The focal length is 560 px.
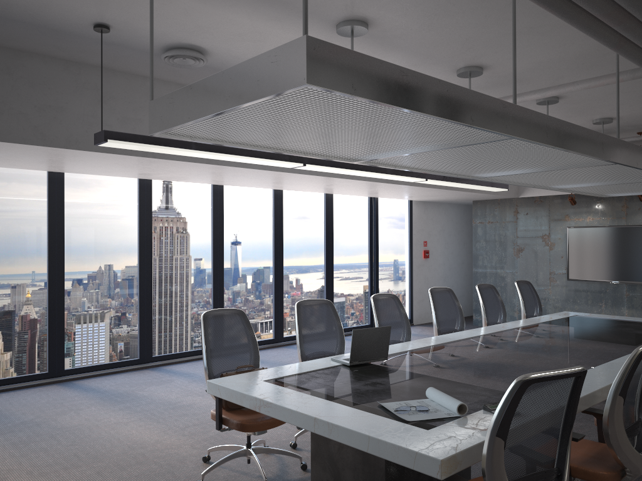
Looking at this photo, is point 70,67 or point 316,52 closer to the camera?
point 316,52

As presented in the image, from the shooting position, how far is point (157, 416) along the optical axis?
541 centimetres

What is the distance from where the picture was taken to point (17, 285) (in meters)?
6.52

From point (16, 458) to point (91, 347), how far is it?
2825mm

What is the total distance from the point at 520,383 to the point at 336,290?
25.8ft

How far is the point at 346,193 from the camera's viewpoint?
9.65 metres

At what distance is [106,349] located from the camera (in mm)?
7222

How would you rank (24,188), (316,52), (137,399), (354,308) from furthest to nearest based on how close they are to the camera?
(354,308) → (24,188) → (137,399) → (316,52)

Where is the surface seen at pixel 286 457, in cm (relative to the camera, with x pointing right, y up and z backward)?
(-27, -170, -435)

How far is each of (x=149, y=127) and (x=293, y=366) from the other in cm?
203

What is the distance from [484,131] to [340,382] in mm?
1836

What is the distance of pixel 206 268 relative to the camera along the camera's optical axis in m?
8.23

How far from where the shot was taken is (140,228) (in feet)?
24.7

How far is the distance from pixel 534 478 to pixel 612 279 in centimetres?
794

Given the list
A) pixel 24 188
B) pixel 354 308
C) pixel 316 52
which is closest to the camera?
pixel 316 52

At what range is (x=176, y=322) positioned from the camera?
311 inches

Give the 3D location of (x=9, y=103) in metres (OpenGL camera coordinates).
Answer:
(-2.65, 1.17, -4.72)

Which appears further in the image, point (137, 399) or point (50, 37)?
point (137, 399)

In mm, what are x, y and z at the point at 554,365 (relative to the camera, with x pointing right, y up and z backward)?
(1760, -943, -4190)

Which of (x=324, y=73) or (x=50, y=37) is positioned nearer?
(x=324, y=73)

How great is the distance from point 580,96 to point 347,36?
339cm

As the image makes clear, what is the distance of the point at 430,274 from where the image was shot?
11.8m

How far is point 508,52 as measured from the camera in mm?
4887
